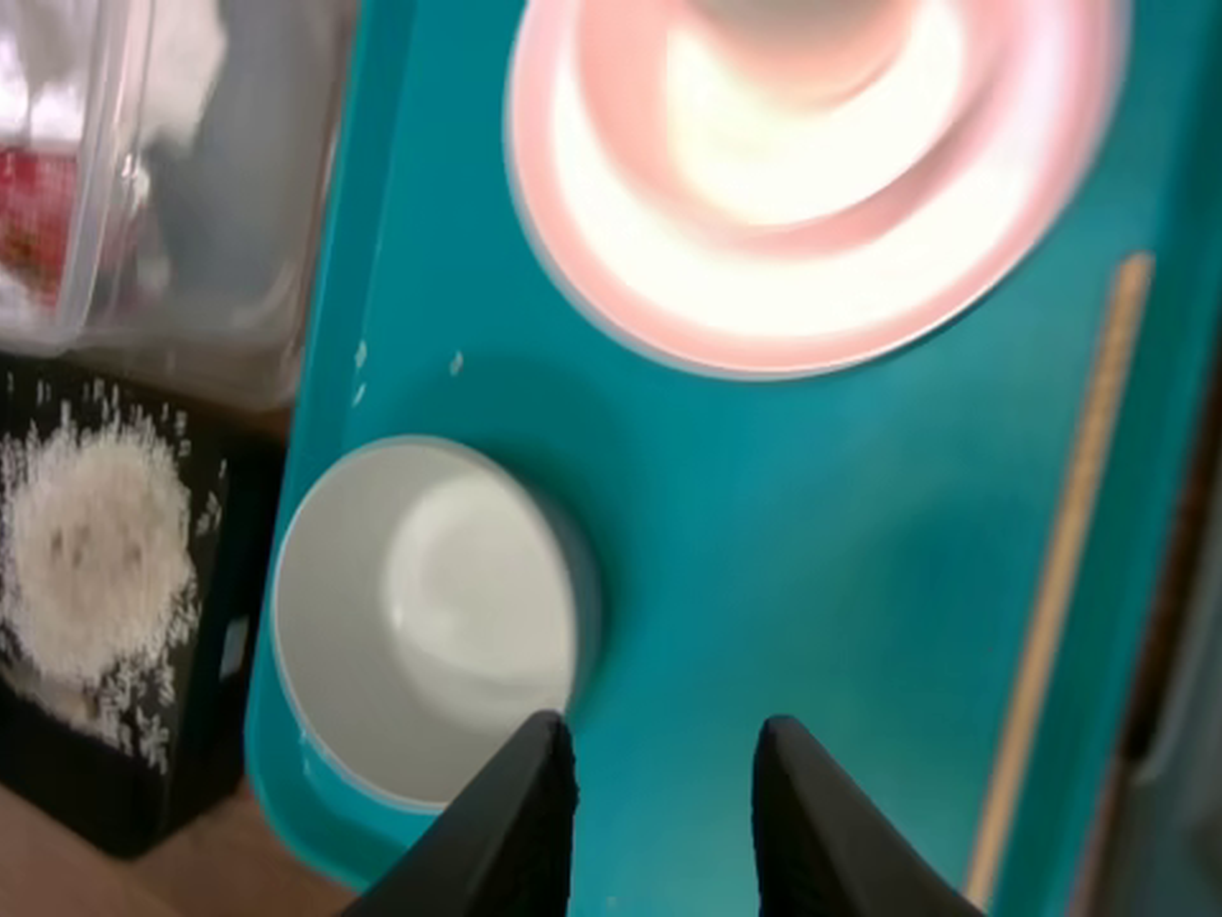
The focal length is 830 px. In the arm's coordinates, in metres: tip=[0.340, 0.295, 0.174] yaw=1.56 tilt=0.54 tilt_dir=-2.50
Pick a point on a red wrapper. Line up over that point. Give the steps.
Red wrapper: pixel (8, 187)
Where the gripper would land: (855, 563)
Gap right in the image ~ -0.340 m
Gap up in the image ~ 0.142 m
Image right, in the arm's axes = (cos(yaw), sin(yaw)) = (cos(1.56), sin(1.56)) = (0.011, 1.000)
Image up, in the arm's axes = (-sin(yaw), cos(yaw)) = (-1.000, 0.011)
Move = gap right * image right + gap up * image up = -0.340 * (0.011, 1.000) + 0.142 * (-1.000, 0.011) = (-0.146, -0.338) m
New position = tip + move = (0.340, 0.295) + (-0.146, -0.338) = (0.194, -0.043) m
Length of the move = sqrt((-0.146)**2 + (-0.338)**2) = 0.368 m
Lined up before moving (within 0.02 m)? 0.368 >= 0.02, so no
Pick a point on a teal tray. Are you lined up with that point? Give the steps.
Teal tray: pixel (810, 513)
Where the gripper would land: (855, 563)
Gap right in the image ~ -0.014 m
Gap up in the image ~ 0.016 m
Image right, in the arm's axes = (cos(yaw), sin(yaw)) = (cos(1.56), sin(1.56)) = (0.011, 1.000)
Image up, in the arm's axes = (-sin(yaw), cos(yaw)) = (-1.000, 0.011)
Move = gap right * image right + gap up * image up = -0.014 * (0.011, 1.000) + 0.016 * (-1.000, 0.011) = (-0.016, -0.014) m
New position = tip + move = (0.340, 0.295) + (-0.016, -0.014) = (0.324, 0.281) m
Length of the move = sqrt((-0.016)**2 + (-0.014)**2) = 0.021 m
Lined up (within 0.02 m)? 0.021 >= 0.02, so no
